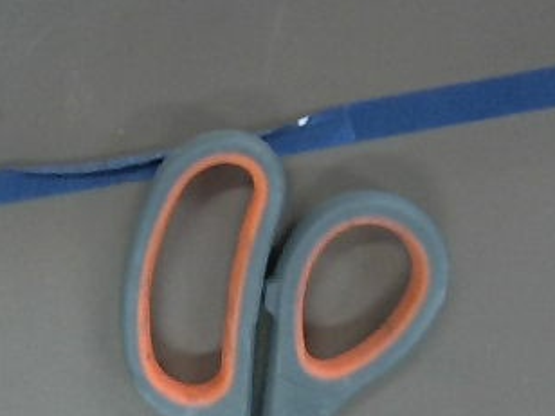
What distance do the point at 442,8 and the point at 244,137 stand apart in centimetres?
5.8

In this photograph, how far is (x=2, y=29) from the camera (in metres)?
0.197

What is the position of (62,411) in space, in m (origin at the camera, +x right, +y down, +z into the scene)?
(-0.056, 0.053, 0.212)

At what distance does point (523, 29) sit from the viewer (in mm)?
214

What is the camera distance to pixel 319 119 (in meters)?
0.210

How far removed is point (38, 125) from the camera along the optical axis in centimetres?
20.1

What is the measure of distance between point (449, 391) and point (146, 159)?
0.100 meters

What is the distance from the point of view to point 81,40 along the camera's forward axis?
20.0 cm

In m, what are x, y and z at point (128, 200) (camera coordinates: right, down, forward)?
(-0.037, -0.002, 0.207)

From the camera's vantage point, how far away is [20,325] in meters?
0.207

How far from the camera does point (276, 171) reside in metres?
0.201

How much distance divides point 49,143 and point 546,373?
14.2 centimetres

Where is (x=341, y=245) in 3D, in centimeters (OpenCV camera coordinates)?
(1.6, 1.0, 21.5)

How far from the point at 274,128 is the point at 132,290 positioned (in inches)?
2.11

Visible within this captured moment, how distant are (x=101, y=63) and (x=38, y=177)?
3.2cm

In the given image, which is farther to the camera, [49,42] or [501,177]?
[501,177]

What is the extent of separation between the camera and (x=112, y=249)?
0.682 ft

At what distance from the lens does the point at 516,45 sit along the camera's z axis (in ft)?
0.703

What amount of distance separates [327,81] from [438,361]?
0.256 ft
